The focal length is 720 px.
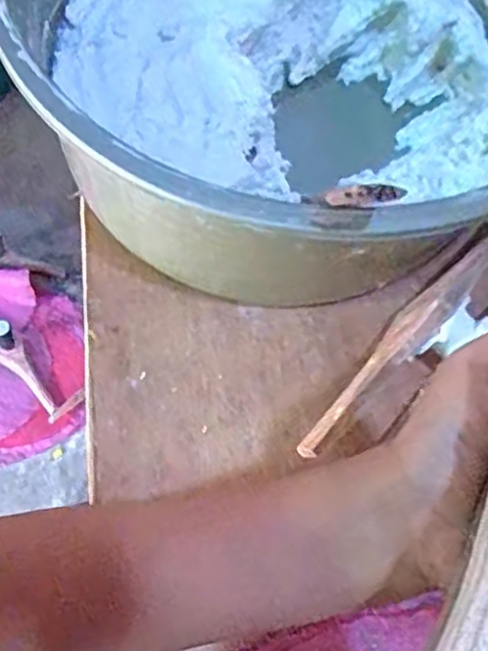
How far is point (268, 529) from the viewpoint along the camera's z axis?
0.297m

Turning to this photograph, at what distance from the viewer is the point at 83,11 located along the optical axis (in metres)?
0.568

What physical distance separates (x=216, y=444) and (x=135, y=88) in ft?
0.859

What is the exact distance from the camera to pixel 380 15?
65.0cm

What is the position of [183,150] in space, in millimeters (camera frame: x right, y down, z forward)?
(-45, -118, 500)

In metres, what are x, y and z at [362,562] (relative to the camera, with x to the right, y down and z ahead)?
(0.045, 0.094, 0.285)

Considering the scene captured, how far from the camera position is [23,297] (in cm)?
156.9

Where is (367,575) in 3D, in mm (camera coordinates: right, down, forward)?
(47, 99, 284)

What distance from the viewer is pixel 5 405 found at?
1459 mm

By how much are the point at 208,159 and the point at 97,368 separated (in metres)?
0.165

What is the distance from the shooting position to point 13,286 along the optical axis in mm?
1582

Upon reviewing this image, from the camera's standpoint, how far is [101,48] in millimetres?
547

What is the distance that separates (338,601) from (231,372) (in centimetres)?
25.7

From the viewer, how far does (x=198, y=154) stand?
501 mm

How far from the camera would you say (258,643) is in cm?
43.6
